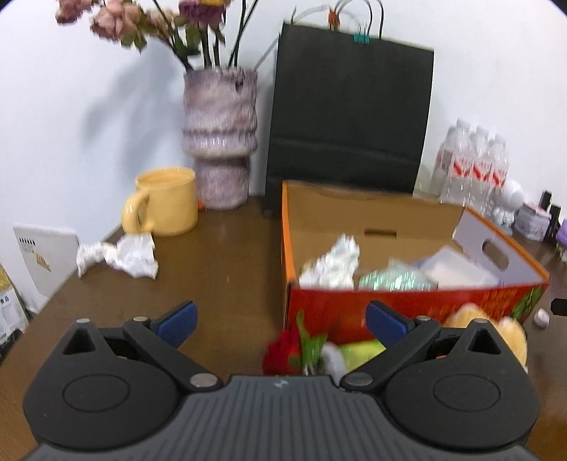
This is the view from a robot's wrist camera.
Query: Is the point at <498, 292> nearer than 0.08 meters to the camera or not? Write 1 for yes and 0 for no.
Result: 0
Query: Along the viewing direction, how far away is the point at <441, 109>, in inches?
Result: About 17.4 inches
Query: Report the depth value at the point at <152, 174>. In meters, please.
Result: About 0.376 meters
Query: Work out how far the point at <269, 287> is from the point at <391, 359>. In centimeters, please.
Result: About 22.0 centimeters
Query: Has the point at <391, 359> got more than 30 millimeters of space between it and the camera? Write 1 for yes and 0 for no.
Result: 1
